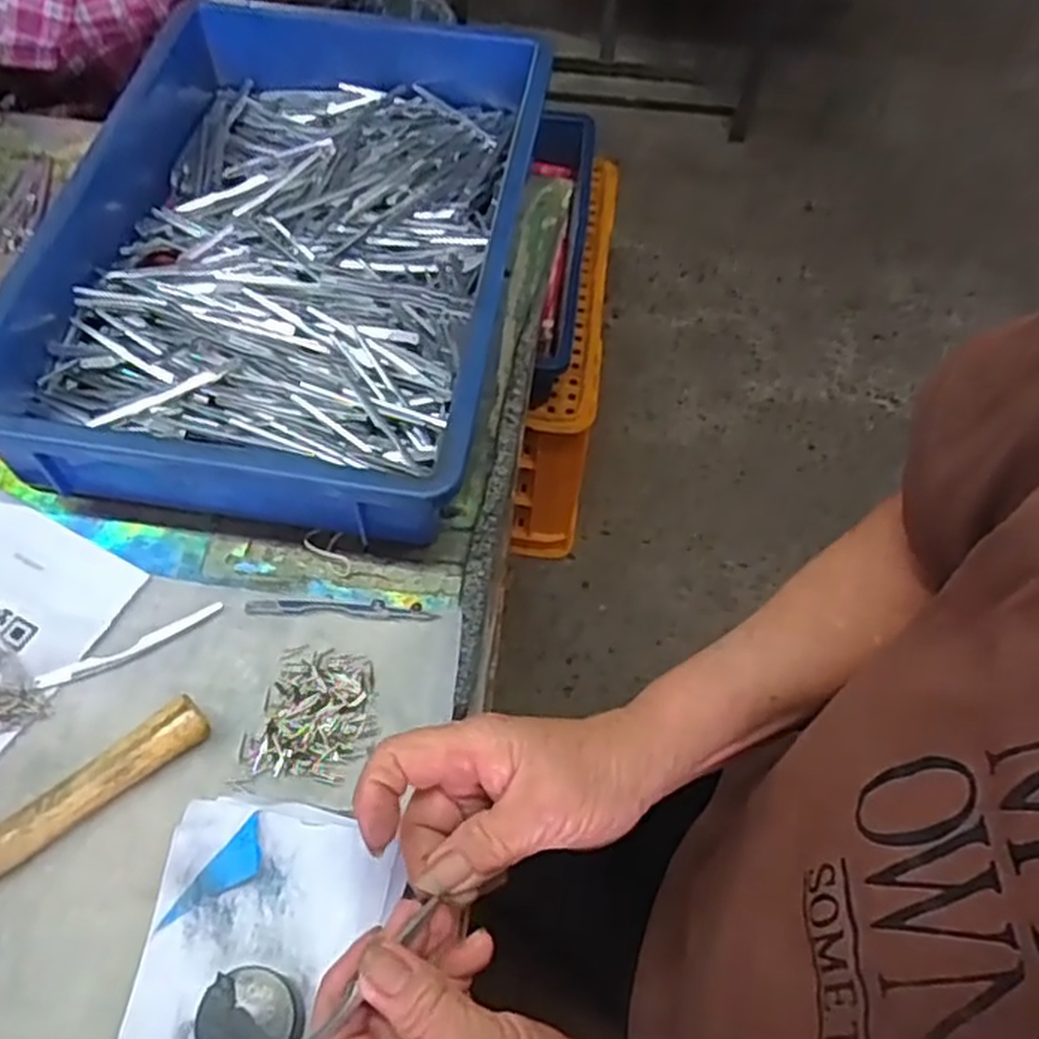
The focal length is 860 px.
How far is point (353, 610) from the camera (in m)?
0.49
